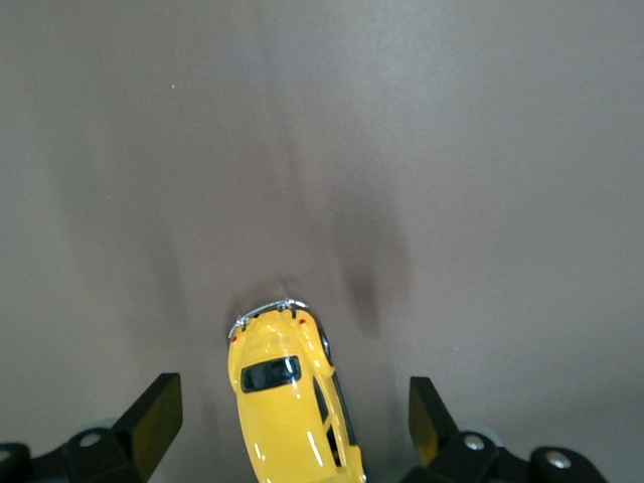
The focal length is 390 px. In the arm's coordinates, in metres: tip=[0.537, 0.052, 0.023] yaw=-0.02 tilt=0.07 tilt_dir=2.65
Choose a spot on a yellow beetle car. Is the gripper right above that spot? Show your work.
Yellow beetle car: pixel (287, 404)
Going straight down, the gripper lands at: (298, 384)
Error right in the picture ≈ -0.005 m
Error up in the picture ≈ -0.008 m
Picture right, in the arm's axes = (cos(yaw), sin(yaw)) = (cos(-0.02), sin(-0.02)) = (1.000, -0.020)
Picture up, in the arm's axes = (-sin(yaw), cos(yaw)) = (0.020, 1.000)
Move = error right × picture right + error up × picture up = -0.005 × (1.000, -0.020) + (-0.008) × (0.020, 1.000) = (-0.005, -0.008) m
New position = tip + move = (0.537, 0.052) + (-0.005, -0.008) = (0.532, 0.044) m
Distance to move = √((-0.005)² + (-0.008)²) = 0.009 m
Lined up (within 0.02 m)? 0.009 < 0.02, so yes
